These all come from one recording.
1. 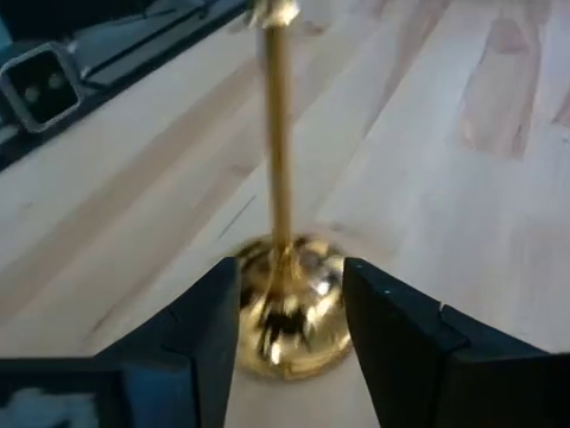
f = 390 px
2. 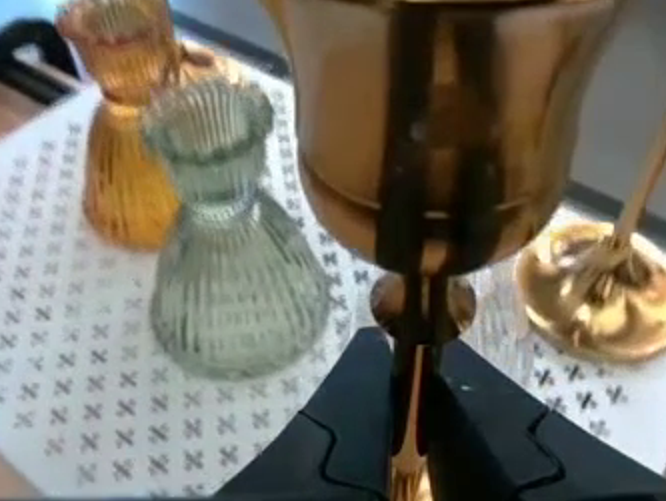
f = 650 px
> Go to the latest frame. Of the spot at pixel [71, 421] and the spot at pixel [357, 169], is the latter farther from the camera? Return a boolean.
False
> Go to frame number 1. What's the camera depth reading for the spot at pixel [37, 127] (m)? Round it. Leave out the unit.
0.24
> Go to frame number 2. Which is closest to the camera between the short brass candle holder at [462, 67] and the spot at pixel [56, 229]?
short brass candle holder at [462, 67]
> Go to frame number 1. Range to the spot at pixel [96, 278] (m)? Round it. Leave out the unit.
0.17
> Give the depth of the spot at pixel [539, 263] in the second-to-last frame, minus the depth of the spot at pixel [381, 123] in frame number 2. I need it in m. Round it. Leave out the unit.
0.11
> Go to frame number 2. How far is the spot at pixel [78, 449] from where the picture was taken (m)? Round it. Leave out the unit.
0.22
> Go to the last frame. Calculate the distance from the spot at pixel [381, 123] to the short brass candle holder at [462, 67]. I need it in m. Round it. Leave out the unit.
0.01
